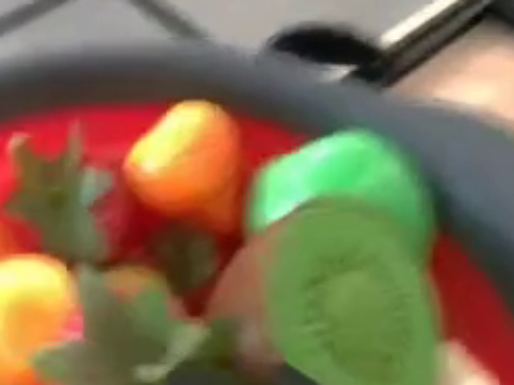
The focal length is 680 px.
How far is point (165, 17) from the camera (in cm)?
194.9
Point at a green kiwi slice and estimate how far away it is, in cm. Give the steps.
Pixel: (348, 296)
Edges: (273, 246), (436, 356)
Apparent size = √((436 - 273)² + (356 - 246)²) = 197 px
Actual size ≈ 4.0 cm
Distance = focal length · actual size / apparent size = 680 · 4.0 / 197 = 13.8 cm
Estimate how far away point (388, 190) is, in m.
0.160
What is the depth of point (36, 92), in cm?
17.7
